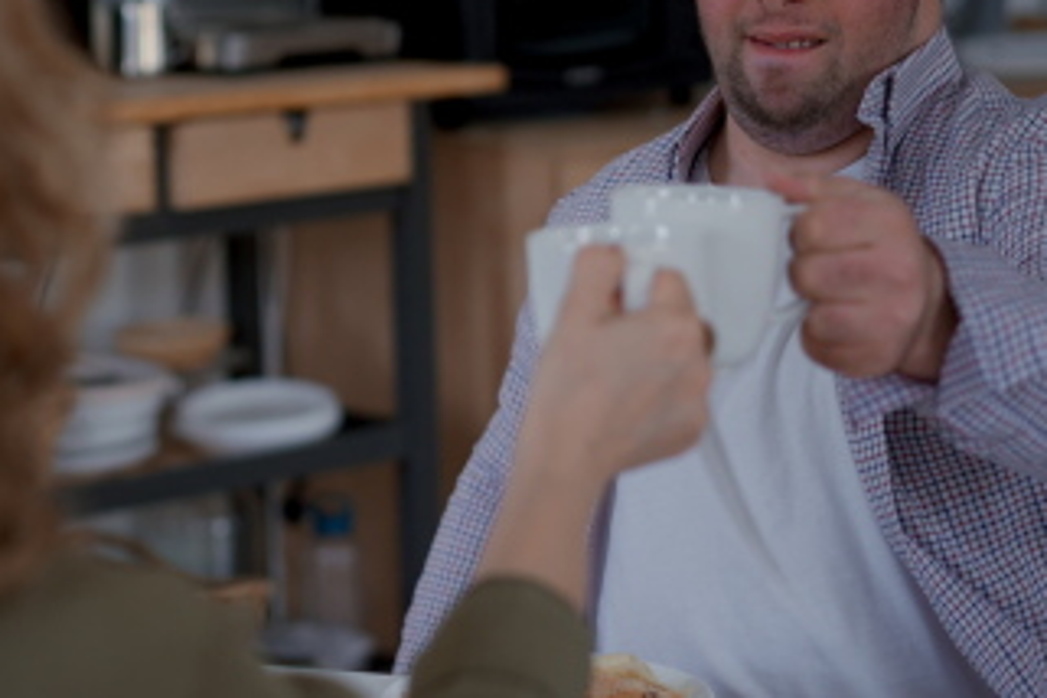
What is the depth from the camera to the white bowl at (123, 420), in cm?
345.9
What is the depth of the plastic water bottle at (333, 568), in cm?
407.8
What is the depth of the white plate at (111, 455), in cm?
343.0
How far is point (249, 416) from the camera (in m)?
3.641
